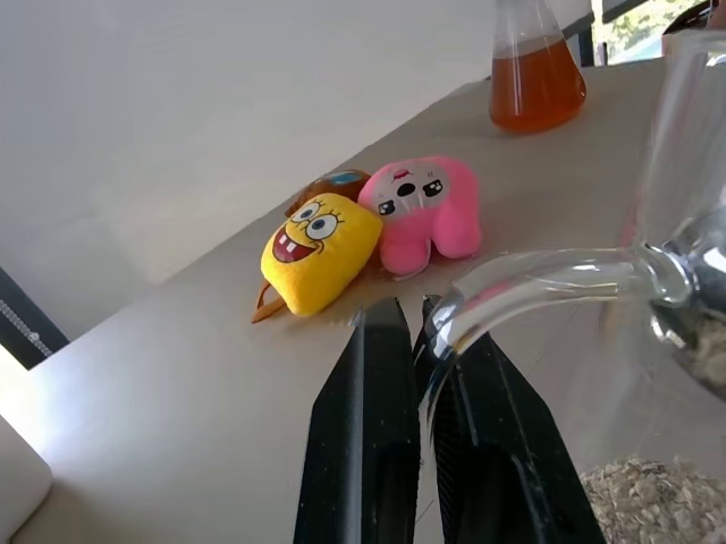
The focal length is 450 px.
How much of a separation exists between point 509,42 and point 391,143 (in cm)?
20.9

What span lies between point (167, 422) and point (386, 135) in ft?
1.671

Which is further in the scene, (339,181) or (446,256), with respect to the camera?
(339,181)

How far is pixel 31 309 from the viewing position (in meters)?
0.567

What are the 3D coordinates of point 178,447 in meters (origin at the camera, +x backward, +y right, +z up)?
(-0.270, -0.112, -0.106)

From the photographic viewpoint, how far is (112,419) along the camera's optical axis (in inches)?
12.49

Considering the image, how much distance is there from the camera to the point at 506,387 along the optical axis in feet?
0.224

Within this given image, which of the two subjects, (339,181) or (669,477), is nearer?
(669,477)

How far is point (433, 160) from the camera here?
339mm

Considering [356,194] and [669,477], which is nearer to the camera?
[669,477]

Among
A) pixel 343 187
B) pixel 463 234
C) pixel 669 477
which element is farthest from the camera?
pixel 343 187

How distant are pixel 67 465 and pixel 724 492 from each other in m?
0.349

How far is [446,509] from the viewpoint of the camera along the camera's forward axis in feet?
0.225

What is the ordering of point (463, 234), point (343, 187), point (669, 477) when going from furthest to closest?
point (343, 187) > point (463, 234) > point (669, 477)

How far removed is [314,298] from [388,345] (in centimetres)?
24.9

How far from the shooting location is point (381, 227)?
1.059 feet

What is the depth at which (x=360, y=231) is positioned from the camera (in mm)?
318

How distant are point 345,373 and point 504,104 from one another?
48.5 centimetres

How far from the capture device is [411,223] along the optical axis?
1.061ft

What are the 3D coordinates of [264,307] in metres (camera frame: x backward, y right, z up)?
(-0.346, -0.076, -0.026)

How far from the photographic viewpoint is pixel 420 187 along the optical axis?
1.066 feet

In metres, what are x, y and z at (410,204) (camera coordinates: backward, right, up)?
(-0.324, 0.034, 0.050)

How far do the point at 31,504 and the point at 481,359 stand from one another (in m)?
0.308
